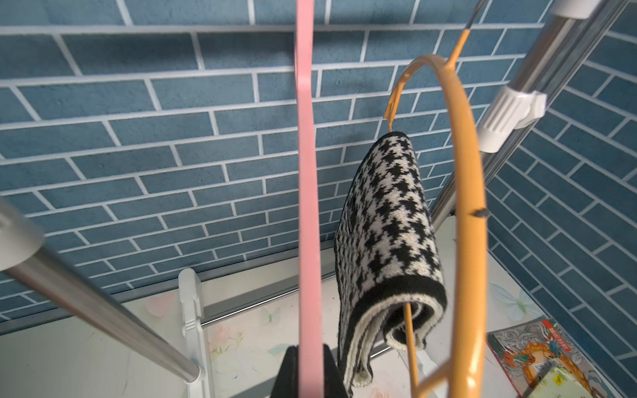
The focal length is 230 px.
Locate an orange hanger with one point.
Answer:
(471, 172)

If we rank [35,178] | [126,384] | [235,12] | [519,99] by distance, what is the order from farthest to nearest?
[126,384] → [35,178] → [235,12] → [519,99]

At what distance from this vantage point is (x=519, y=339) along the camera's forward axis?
1.570 feet

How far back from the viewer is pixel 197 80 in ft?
0.945

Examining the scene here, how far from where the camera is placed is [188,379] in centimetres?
31.4

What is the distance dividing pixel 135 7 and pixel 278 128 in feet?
0.629

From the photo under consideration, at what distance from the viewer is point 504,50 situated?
1.421ft

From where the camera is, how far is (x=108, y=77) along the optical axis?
0.256 meters

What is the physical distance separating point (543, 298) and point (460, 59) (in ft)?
1.819

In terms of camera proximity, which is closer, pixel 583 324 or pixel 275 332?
pixel 275 332

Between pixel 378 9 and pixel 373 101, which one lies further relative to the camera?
pixel 373 101

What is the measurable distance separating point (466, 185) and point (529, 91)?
0.188 m

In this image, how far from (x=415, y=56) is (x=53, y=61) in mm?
441

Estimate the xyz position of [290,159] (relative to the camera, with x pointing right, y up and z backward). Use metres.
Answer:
(-0.050, 0.063, -0.411)

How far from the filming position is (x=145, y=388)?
0.358 m

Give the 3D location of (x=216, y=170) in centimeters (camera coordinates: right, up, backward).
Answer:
(-16.7, 4.1, -37.5)

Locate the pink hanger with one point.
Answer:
[306, 165]

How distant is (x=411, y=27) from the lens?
341mm

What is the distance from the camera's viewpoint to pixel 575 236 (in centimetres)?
50.3
